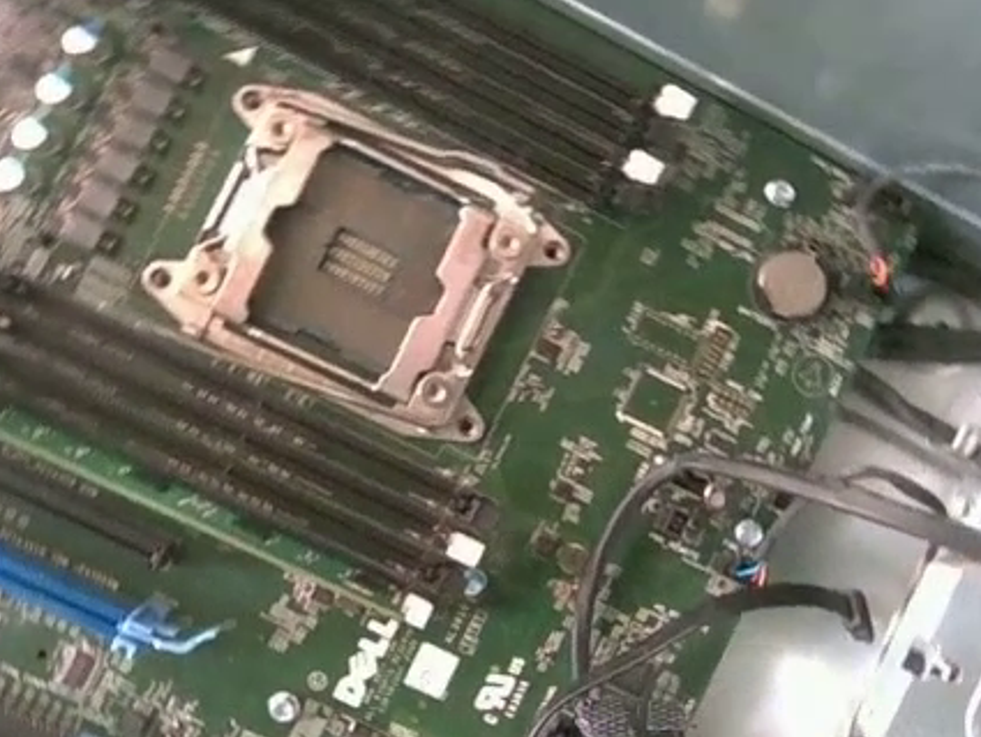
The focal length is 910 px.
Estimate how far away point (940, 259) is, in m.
0.290
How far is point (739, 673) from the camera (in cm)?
28.3
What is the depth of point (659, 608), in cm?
26.4
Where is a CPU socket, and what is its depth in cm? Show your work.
Pixel: (358, 257)
Edges: (222, 192), (494, 324)
Span in pixels = sqrt((494 - 222)^2 + (324 - 192)^2) = 302 px
Actual span ≈ 8.3 cm
Depth = focal length * actual span / span in pixels = 910 * 8.3 / 302 = 25.0 cm
